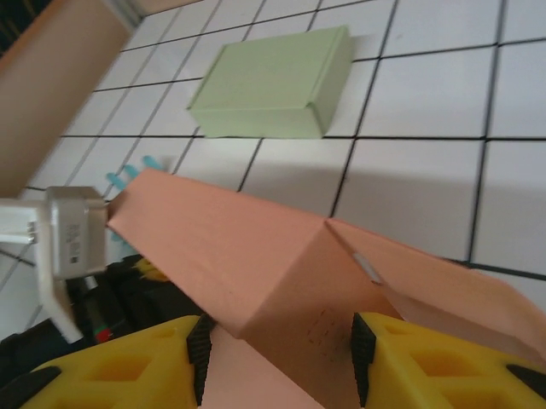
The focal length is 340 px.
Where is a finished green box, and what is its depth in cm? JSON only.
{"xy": [275, 87], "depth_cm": 31.7}
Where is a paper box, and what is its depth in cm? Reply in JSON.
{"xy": [271, 268], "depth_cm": 8.9}
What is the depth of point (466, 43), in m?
0.298
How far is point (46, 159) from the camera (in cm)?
54.3
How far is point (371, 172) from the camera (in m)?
0.276
